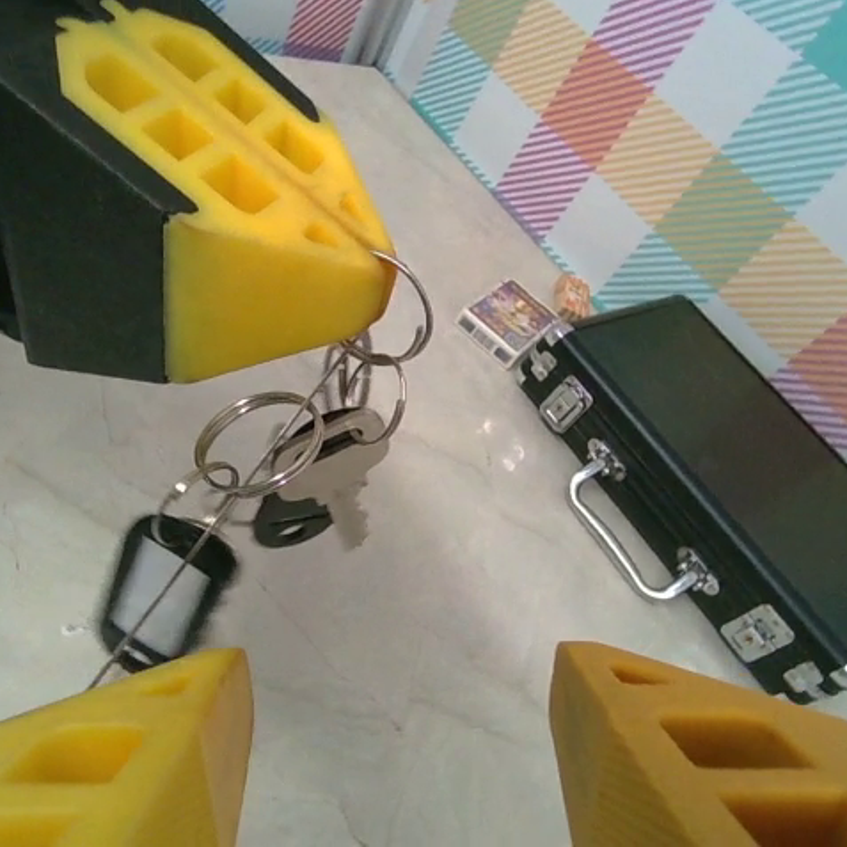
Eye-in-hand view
To get to the dark-tagged key at (167, 643) in this view, which way must the chrome handle at (695, 576) slide, left or right?
[A] left
[B] right
A
is the chrome handle at (695, 576) farther from the camera than the dark-tagged key at (167, 643) or closer? select one please
[A] closer
[B] farther
B
